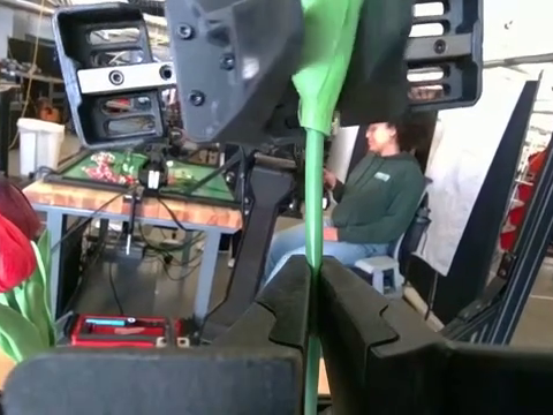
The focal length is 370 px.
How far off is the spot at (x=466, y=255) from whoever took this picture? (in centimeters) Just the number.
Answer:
243.8
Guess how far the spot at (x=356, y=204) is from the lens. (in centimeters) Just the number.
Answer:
218.0
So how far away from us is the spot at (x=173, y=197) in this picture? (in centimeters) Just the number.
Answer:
151.0
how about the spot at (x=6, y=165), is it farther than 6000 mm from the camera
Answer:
No.
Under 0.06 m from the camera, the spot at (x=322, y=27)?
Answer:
No.
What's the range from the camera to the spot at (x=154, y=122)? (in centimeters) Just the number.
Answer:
16.4
